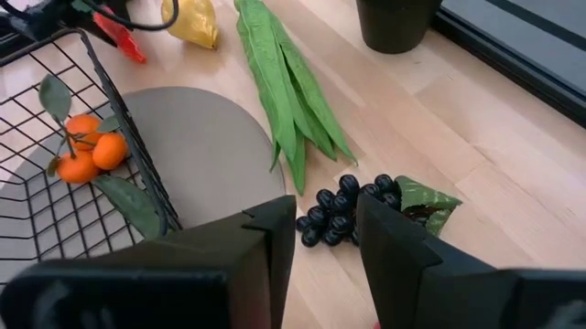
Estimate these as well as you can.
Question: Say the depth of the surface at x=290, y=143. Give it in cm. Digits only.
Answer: 29.4

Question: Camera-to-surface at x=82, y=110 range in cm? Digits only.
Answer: 43.3

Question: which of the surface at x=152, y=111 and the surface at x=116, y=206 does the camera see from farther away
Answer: surface at x=152, y=111

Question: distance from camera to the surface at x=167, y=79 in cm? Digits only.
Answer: 44.0

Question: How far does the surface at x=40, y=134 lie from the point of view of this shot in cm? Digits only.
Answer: 42.1

